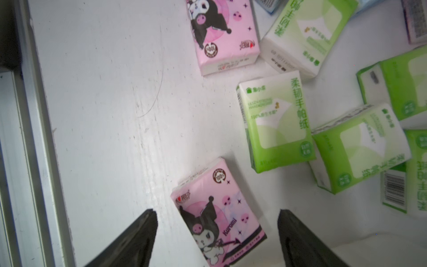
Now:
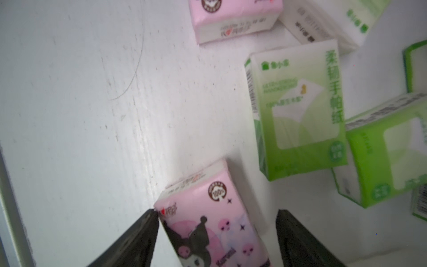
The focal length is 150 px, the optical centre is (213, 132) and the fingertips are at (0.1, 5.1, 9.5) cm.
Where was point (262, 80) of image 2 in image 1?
[248, 100]
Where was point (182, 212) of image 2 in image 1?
[194, 196]
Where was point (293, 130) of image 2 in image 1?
[272, 134]
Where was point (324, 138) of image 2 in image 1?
[295, 140]
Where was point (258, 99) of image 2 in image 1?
[245, 113]
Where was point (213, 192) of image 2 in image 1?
[216, 177]
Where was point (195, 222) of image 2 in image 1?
[205, 202]
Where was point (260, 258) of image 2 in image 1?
[254, 225]
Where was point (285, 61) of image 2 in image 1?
[263, 86]
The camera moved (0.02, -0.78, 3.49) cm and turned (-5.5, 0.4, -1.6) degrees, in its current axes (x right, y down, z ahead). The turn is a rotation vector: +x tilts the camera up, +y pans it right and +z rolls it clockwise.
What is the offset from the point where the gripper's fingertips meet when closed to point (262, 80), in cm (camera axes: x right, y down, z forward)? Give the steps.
Match in image 1: (248, 100)
Lens distortion: small, but non-square pixels can throw off triangulation
Estimated depth: about 8.6 cm
Right of the camera: about 2.8 cm
Down from the camera: about -2.8 cm
Offset = (right, down, depth) - fingertips = (2.8, -2.8, 8.6) - (0.1, 5.1, 9.5) = (2.7, -7.9, -0.9) cm
Is that point where the fingertips would close? no
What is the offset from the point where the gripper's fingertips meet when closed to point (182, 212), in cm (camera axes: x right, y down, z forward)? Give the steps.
Match in image 1: (194, 196)
Lens distortion: small
With the camera's turn undone = (194, 196) rotated by (5.5, -0.4, 1.6) degrees = (192, 179)
Parallax in y = 179 - 212 = -33 px
Pixels from centre = 179 - 132 = 47 px
Depth = (focal length * move down - pixels from centre * move ahead) / parallax = (150 * (-0.78) - 47 * 3.49) / (-33) = (-117 - 164.03) / (-33) = -281.03 / (-33) = 8.5 cm
Right of the camera: about -1.8 cm
Down from the camera: about 4.2 cm
Offset = (right, down, depth) - fingertips = (-1.8, 4.2, 8.5) - (0.1, 5.1, 9.5) = (-1.9, -0.9, -1.0) cm
Is that point where the fingertips would close? maybe
